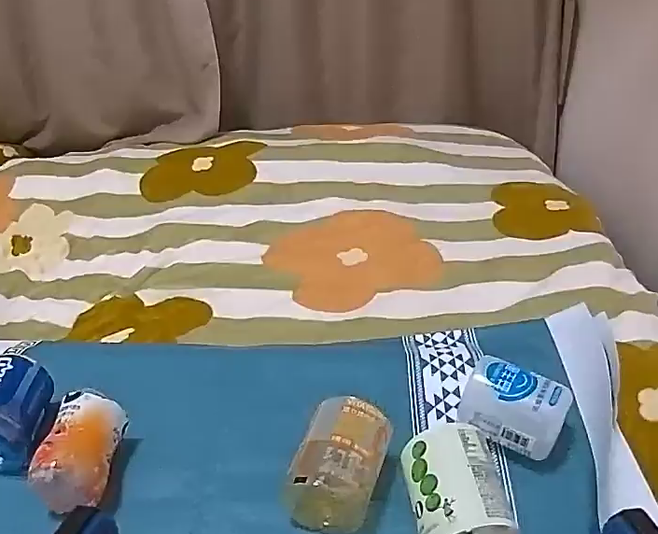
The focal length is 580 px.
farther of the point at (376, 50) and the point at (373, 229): the point at (376, 50)
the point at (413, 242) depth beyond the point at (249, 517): 23.6 in
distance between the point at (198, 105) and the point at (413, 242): 27.8 in
